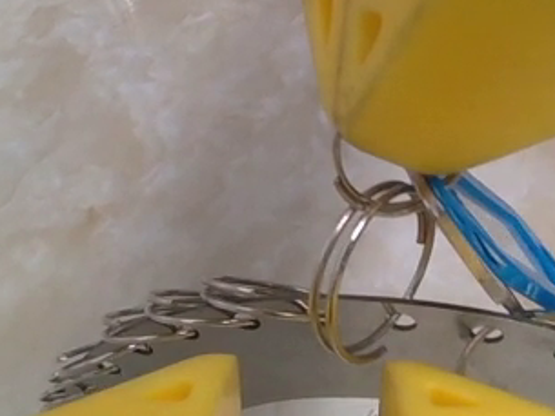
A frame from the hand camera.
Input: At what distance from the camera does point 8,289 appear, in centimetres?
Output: The depth is 30.4 centimetres.
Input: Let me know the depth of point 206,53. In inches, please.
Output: Approximately 15.0 inches.
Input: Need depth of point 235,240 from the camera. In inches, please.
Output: I'd say 11.6 inches.
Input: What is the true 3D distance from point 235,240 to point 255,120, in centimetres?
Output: I'd say 7.0 centimetres.
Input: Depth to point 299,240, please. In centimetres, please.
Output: It's about 28.8 centimetres away.
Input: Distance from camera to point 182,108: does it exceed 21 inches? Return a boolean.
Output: False
